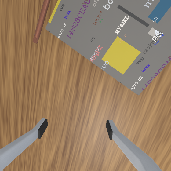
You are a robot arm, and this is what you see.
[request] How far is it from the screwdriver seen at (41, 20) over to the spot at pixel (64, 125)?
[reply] 197 millimeters
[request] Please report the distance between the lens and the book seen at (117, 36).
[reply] 169 millimeters
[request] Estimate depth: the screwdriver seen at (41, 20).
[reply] 202 millimeters
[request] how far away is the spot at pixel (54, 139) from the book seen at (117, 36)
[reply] 238 millimeters
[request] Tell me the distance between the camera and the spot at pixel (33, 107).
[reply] 270 millimeters
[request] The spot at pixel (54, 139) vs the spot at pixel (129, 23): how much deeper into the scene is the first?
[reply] 111 millimeters
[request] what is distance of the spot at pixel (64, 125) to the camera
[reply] 258 millimeters
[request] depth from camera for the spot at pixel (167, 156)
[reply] 212 millimeters
